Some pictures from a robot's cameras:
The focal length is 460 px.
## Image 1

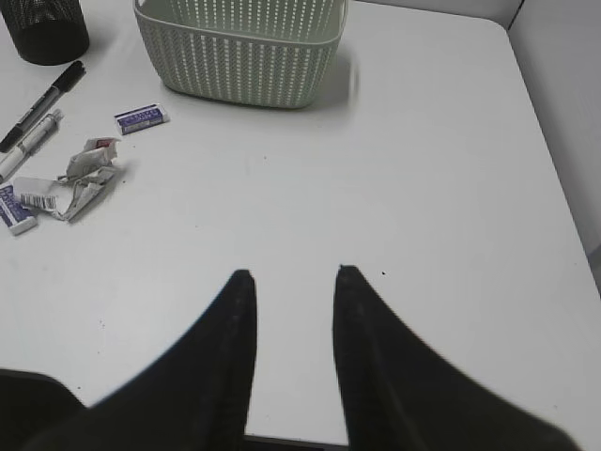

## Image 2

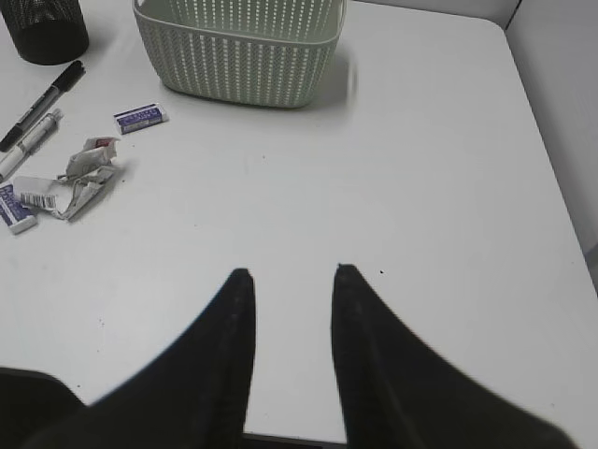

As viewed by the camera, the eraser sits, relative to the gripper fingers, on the left.
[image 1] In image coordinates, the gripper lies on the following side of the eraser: right.
